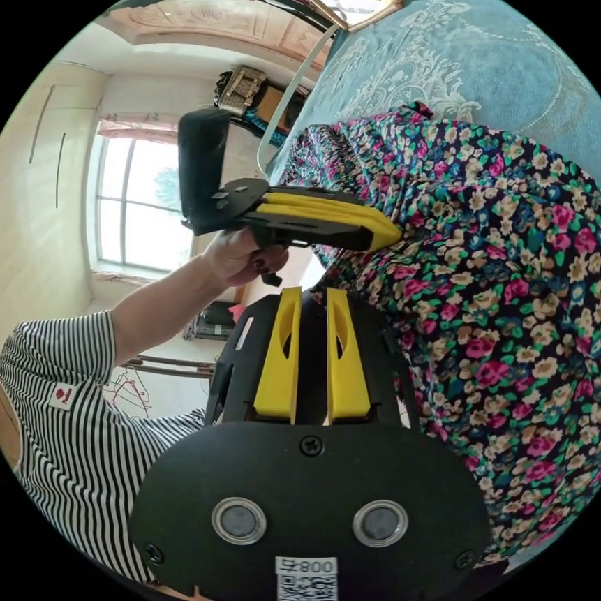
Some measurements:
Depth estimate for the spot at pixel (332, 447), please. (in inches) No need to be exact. about 2 inches
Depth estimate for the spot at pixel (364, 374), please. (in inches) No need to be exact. about 3 inches
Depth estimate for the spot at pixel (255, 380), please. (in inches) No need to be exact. about 3 inches
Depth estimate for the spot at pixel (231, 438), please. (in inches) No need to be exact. about 2 inches
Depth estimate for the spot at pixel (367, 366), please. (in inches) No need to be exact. about 3 inches
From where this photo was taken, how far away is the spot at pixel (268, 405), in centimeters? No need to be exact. about 6 centimeters
